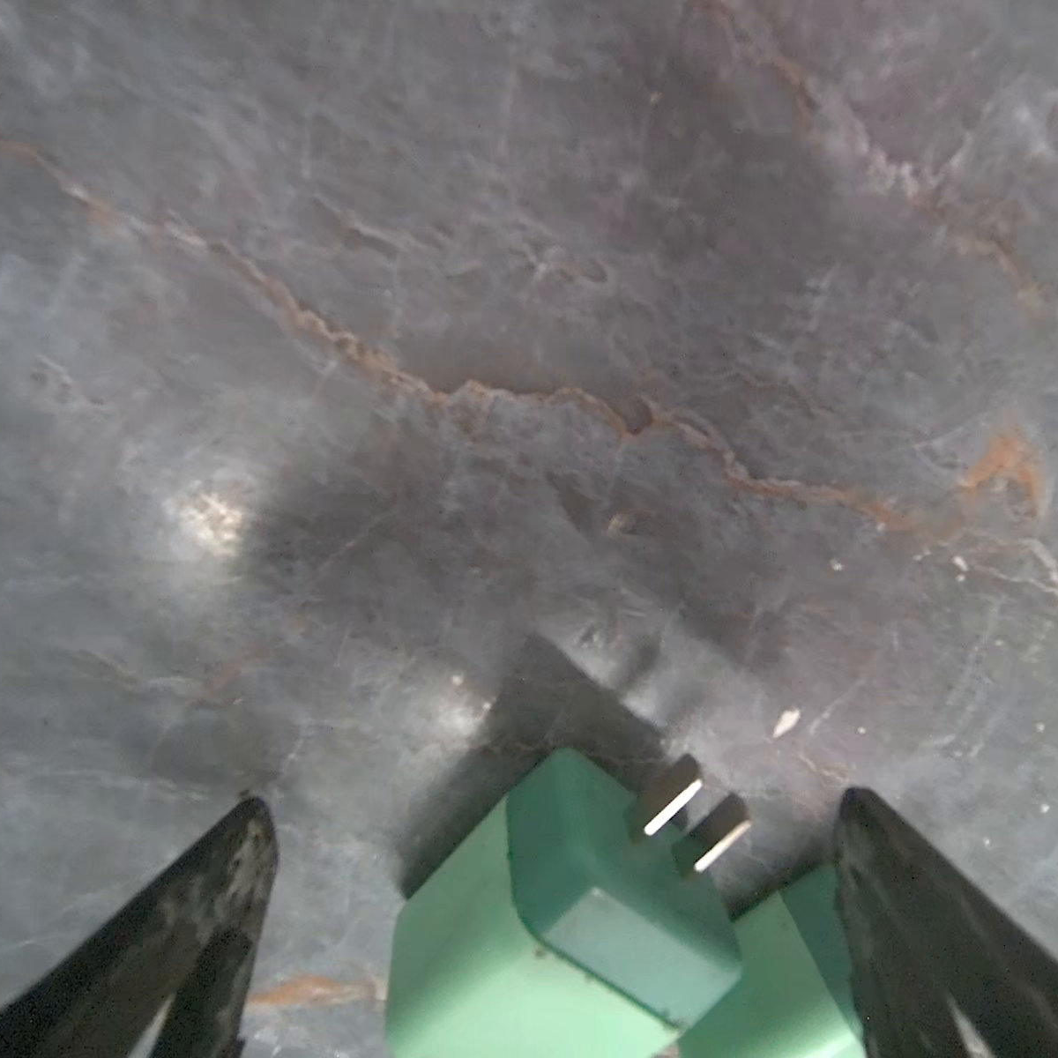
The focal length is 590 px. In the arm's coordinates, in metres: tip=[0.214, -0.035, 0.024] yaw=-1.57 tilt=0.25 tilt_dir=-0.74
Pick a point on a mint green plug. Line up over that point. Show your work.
Mint green plug: pixel (543, 917)
Spot straight below the gripper: (542, 852)
Offset right in the image ≈ -0.001 m
Offset up in the image ≈ -0.002 m
Image right, in the arm's axes = (cos(yaw), sin(yaw)) = (cos(-1.57), sin(-1.57)) = (0.001, -1.000)
Image up, in the arm's axes = (-sin(yaw), cos(yaw)) = (1.000, 0.001)
Move = offset right × image right + offset up × image up = -0.001 × (0.001, -1.000) + (-0.002) × (1.000, 0.001) = (-0.002, 0.001) m
Goal = tip + move = (0.214, -0.035) + (-0.002, 0.001) = (0.212, -0.034) m
Distance to move = √((-0.002)² + 0.001²) = 0.002 m
Lined up to begin with (within 0.02 m)? 0.002 < 0.02, so yes
